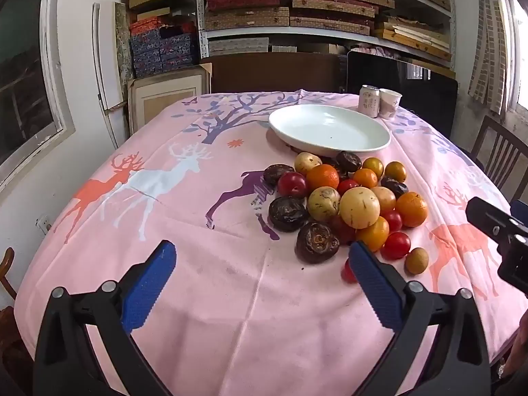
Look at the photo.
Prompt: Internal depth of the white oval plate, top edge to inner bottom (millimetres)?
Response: about 29 millimeters

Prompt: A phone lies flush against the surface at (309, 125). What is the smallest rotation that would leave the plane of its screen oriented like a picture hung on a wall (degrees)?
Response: about 87°

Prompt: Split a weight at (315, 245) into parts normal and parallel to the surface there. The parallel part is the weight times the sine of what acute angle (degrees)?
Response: about 19°

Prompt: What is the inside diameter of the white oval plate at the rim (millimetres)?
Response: about 247 millimeters

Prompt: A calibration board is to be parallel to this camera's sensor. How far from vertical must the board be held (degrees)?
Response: about 41°

